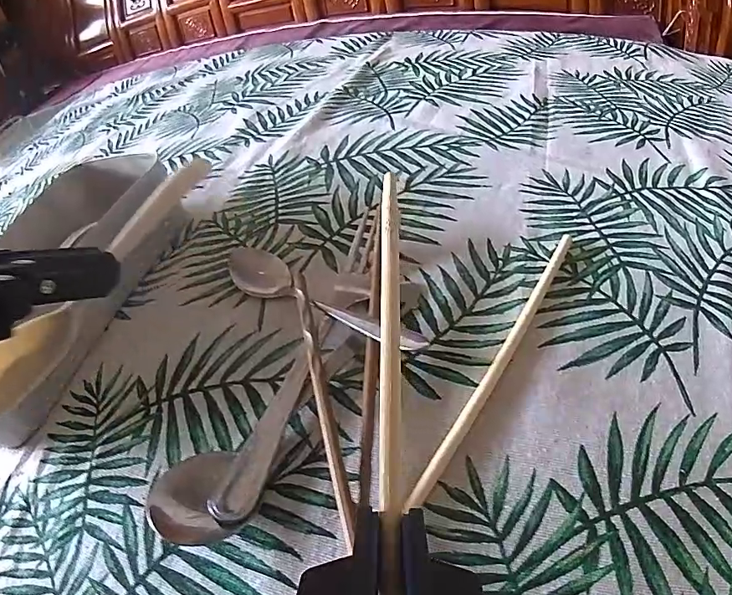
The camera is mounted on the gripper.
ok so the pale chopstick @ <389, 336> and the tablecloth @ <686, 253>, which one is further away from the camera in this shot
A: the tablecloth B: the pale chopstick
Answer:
A
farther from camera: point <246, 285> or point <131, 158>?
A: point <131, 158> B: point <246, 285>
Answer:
A
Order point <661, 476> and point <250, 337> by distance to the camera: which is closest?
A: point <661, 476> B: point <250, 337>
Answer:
A
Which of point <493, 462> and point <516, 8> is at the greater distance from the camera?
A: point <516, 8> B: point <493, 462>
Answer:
A
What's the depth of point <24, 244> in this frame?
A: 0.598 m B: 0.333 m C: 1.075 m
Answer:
B
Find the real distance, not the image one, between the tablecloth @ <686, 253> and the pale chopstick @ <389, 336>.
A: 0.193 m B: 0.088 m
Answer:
A
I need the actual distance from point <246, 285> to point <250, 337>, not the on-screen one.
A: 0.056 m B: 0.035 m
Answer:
B
